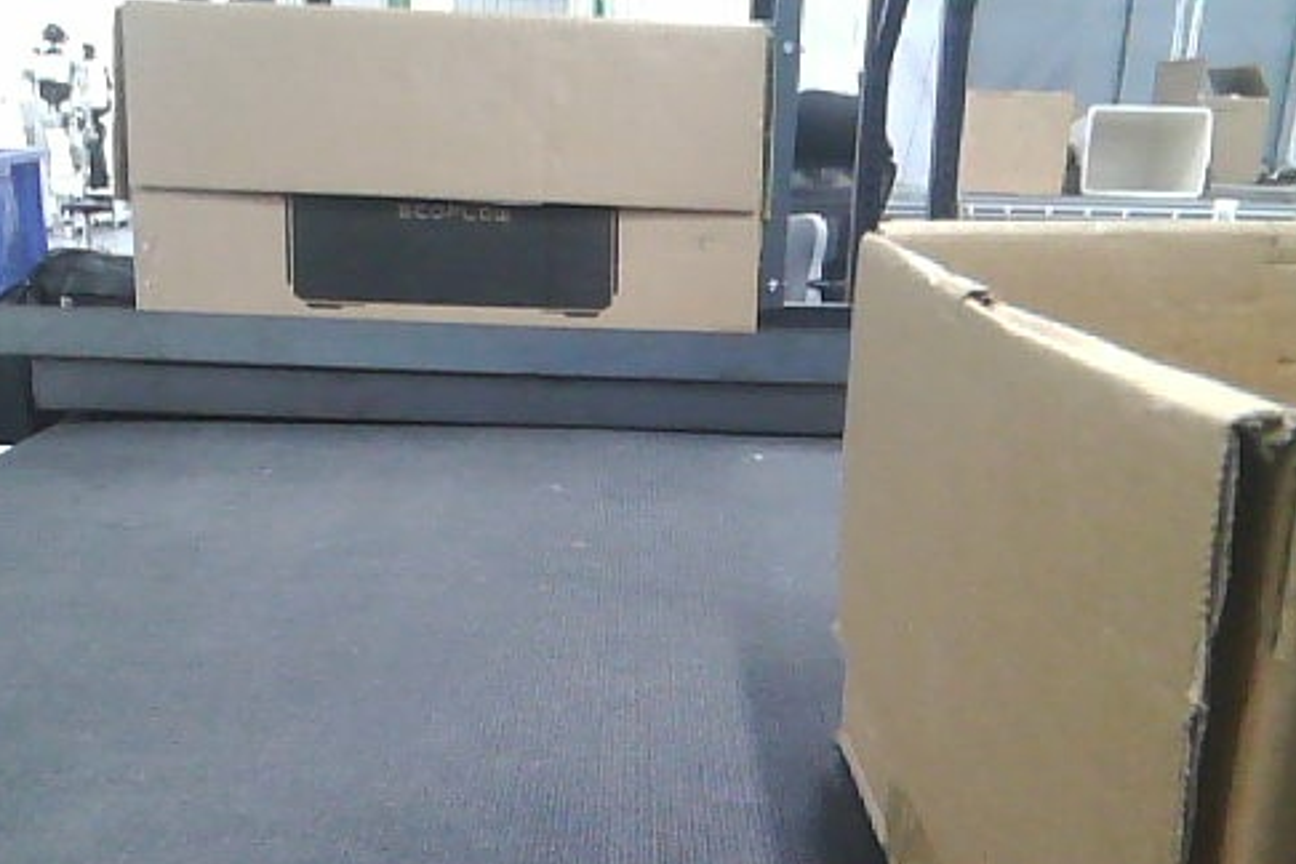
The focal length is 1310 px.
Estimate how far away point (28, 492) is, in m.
0.850
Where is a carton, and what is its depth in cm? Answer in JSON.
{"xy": [350, 164], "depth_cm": 97.7}
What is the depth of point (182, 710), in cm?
54.3
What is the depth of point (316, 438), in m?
0.986
